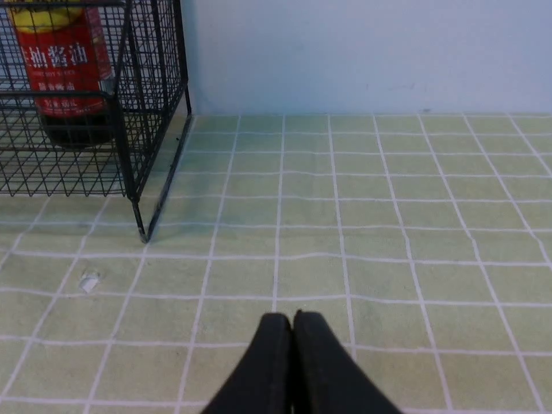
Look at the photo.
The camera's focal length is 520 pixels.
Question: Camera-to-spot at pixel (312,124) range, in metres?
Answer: 0.556

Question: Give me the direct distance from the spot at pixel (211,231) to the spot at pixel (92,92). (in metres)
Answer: 0.135

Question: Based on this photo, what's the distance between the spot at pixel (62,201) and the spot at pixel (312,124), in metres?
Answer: 0.261

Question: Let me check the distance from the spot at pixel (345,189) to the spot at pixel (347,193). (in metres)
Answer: 0.006

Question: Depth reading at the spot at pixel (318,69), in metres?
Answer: 0.549

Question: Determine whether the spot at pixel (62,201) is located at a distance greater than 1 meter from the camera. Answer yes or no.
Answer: No

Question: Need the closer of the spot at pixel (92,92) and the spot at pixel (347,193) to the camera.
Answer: spot at pixel (92,92)

